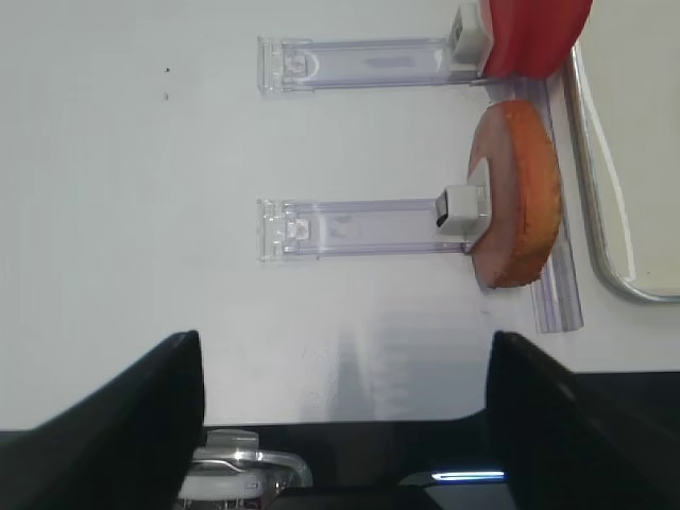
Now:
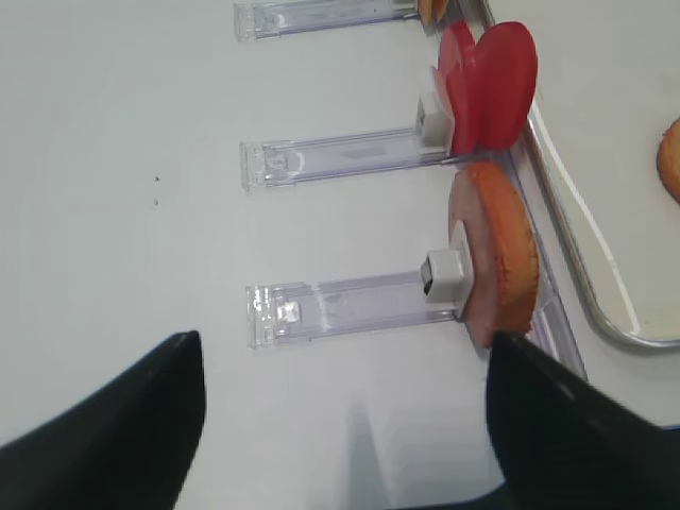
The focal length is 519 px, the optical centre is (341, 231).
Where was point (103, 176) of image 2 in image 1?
[110, 62]
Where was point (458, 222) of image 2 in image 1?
[482, 160]
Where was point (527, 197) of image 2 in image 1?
[555, 131]
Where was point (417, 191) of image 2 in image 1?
[441, 113]
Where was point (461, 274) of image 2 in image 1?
[478, 214]
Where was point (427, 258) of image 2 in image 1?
[444, 192]
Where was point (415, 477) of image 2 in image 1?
[406, 394]
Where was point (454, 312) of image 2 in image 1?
[462, 246]
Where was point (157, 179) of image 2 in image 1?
[168, 70]
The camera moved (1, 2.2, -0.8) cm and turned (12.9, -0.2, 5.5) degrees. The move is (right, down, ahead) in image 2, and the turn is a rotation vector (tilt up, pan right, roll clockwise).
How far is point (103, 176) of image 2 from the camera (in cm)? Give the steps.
Same point in image 1: (110, 62)
Lens distortion: small
Corrected for the turn = (110, 62) rotated by (-12.9, 0.2, -5.5) degrees = (113, 206)
Shift in y = 206 − 176 = 30 px
Pixels from centre = 206 − 231 = -25 px
Depth = (focal length × move down − pixels from centre × move ahead) / shift = (519 × 2.2 − (-25) × (-0.8)) / 30 = (1141.8 − 20) / 30 = 1121.8 / 30 = 37.4 cm
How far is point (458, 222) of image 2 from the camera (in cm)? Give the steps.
Same point in image 1: (482, 160)
Lens distortion: small
Corrected for the turn = (482, 160) rotated by (-12.9, 0.2, -5.5) degrees = (481, 264)
Shift in y = 264 − 222 = 42 px
Pixels from centre = 264 − 231 = 33 px
Depth = (focal length × move down − pixels from centre × move ahead) / shift = (519 × 2.2 − 33 × (-0.8)) / 42 = (1141.8 − (-26.4)) / 42 = 1168.2 / 42 = 27.8 cm
